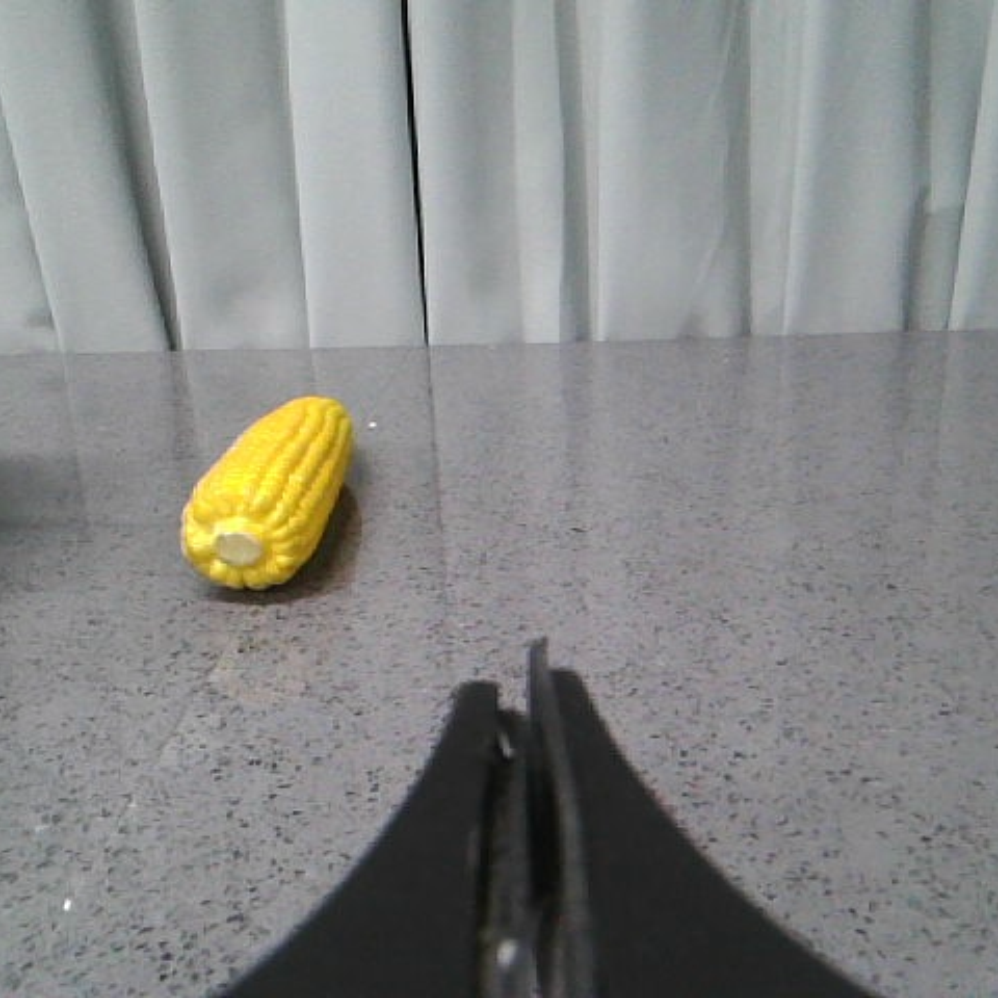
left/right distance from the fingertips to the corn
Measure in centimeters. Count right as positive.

-9.5

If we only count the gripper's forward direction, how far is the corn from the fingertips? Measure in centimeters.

24.8

